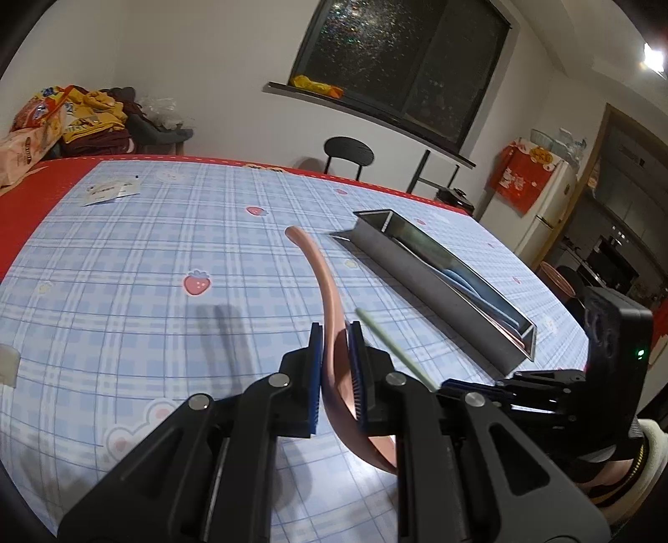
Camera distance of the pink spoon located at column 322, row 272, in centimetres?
Approximately 13.4 cm.
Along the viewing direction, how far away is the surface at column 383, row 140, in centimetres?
Depth: 133.3 cm.
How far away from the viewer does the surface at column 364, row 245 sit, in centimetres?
Looks like 33.7 cm.
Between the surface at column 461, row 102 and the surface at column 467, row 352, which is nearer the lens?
The surface at column 467, row 352 is closer.
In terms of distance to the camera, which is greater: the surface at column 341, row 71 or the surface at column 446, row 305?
The surface at column 341, row 71 is deeper.
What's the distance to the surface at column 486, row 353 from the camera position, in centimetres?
Somewhere near 24.4 cm.
